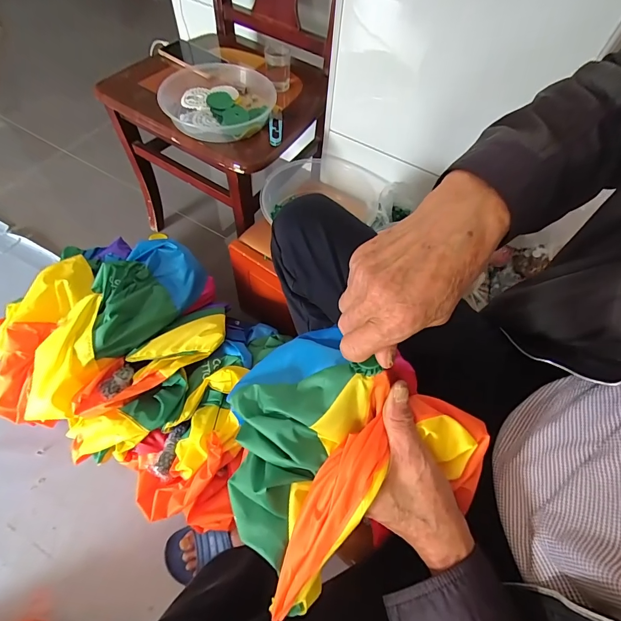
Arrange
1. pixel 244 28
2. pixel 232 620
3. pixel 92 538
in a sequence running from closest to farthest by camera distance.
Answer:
pixel 232 620 → pixel 92 538 → pixel 244 28

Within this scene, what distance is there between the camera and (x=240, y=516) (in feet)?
1.025

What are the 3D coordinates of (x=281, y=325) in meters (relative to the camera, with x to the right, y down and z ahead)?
(-0.077, 0.039, 0.958)

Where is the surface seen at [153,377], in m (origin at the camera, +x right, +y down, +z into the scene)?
(-0.294, 0.126, 0.681)

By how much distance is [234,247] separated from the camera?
2.558 feet

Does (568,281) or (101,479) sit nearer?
(568,281)

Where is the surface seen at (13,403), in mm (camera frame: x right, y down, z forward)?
(-569, 178, 695)

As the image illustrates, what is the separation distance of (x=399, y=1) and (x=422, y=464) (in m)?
2.420

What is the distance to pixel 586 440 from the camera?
301 mm

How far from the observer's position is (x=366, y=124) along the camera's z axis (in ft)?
3.853

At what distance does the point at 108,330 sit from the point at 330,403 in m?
0.537

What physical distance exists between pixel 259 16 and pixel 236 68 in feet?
0.690

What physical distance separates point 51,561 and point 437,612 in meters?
0.787

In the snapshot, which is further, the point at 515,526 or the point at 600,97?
the point at 515,526

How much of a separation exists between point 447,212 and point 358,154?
0.604 metres

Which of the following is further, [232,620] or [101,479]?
[101,479]

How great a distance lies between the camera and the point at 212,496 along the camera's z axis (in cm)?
63.1

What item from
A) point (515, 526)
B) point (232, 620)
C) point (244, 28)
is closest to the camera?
point (515, 526)

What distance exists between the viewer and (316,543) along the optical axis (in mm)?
281

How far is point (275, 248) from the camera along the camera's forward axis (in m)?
0.571

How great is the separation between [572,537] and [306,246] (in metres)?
0.413

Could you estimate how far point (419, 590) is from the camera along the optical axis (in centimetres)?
27.2

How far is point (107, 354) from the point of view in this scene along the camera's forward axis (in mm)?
671
